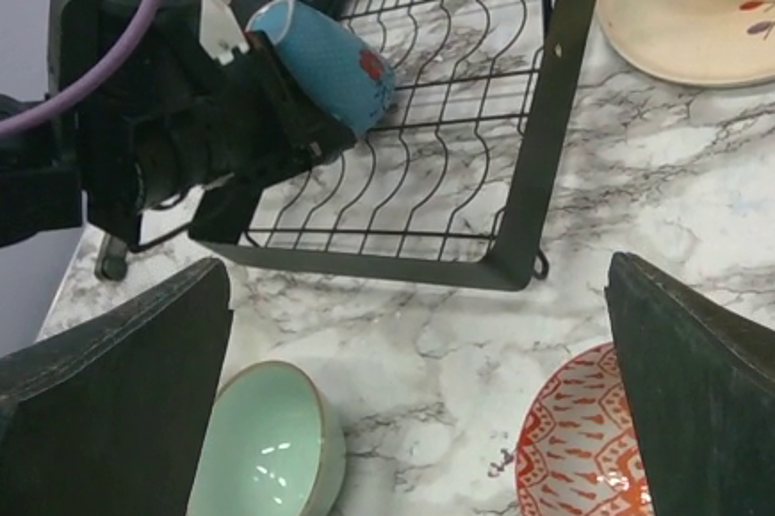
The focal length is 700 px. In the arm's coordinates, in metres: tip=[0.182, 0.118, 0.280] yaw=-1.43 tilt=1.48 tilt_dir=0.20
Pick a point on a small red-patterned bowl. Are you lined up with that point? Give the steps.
Small red-patterned bowl: pixel (579, 475)
Spot straight below the gripper: (737, 478)
Gap right in the image ≈ -0.072 m
Gap up in the image ≈ 0.006 m
Image right, in the arm's axes = (cos(yaw), sin(yaw)) = (cos(-1.43), sin(-1.43)) = (0.140, -0.990)
Image up, in the arm's axes = (-sin(yaw), cos(yaw)) = (0.990, 0.140)
Move = gap right · image right + gap up · image up = -0.072 · (0.140, -0.990) + 0.006 · (0.990, 0.140) = (-0.004, 0.072) m
New position = tip + move = (0.182, 0.118) + (-0.004, 0.072) = (0.178, 0.190) m
Length of the move = √((-0.004)² + 0.072²) = 0.072 m
Lined up (within 0.02 m)? 0.072 ≥ 0.02, so no
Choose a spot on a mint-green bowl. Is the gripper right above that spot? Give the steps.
Mint-green bowl: pixel (271, 463)
Spot straight below the gripper: (737, 478)
Gap right in the image ≈ -0.292 m
Gap up in the image ≈ 0.038 m
Image right, in the arm's axes = (cos(yaw), sin(yaw)) = (cos(-1.43), sin(-1.43)) = (0.140, -0.990)
Image up, in the arm's axes = (-sin(yaw), cos(yaw)) = (0.990, 0.140)
Move = gap right · image right + gap up · image up = -0.292 · (0.140, -0.990) + 0.038 · (0.990, 0.140) = (-0.003, 0.294) m
New position = tip + move = (0.182, 0.118) + (-0.003, 0.294) = (0.179, 0.412) m
Length of the move = √((-0.003)² + 0.294²) = 0.294 m
Lined up (within 0.02 m)? 0.294 ≥ 0.02, so no
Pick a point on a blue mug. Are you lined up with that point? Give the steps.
Blue mug: pixel (342, 75)
Spot straight below the gripper: (737, 478)
Gap right in the image ≈ -0.190 m
Gap up in the image ≈ 0.283 m
Image right, in the arm's axes = (cos(yaw), sin(yaw)) = (cos(-1.43), sin(-1.43)) = (0.140, -0.990)
Image up, in the arm's axes = (-sin(yaw), cos(yaw)) = (0.990, 0.140)
Move = gap right · image right + gap up · image up = -0.190 · (0.140, -0.990) + 0.283 · (0.990, 0.140) = (0.254, 0.228) m
New position = tip + move = (0.182, 0.118) + (0.254, 0.228) = (0.436, 0.346) m
Length of the move = √(0.254² + 0.228²) = 0.341 m
Lined up (within 0.02 m)? 0.341 ≥ 0.02, so no
